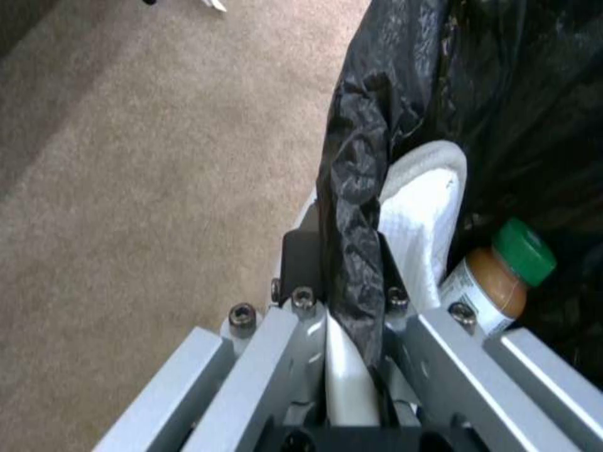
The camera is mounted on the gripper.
What's the distance between the surface at (450, 85) and the surface at (34, 27)? Answer in a sentence. -> The straight-line distance between the surface at (450, 85) and the surface at (34, 27) is 26.5 in.
I want to know how far the surface at (122, 333) is from the camera. Answer in a sentence. -> The estimated depth of the surface at (122, 333) from the camera is 15.8 in.
Check the photo: how much farther is the surface at (34, 27) than the surface at (126, 327)? Answer in a sentence. -> The surface at (34, 27) is more remote from the camera than the surface at (126, 327) by 4.4 in.
From the viewpoint of this shot, is the surface at (76, 318) under 6.6 in away? -> no
Please identify which of the surface at (186, 302) and the surface at (569, 60) is nearest the camera. Answer in a sentence. -> Looking at the surface at (186, 302) and the surface at (569, 60), what sits nearer the lens is the surface at (569, 60).
Camera-to-surface at (450, 85) range? Answer in a sentence. -> From where the picture was taken, the surface at (450, 85) is about 5.8 in away.
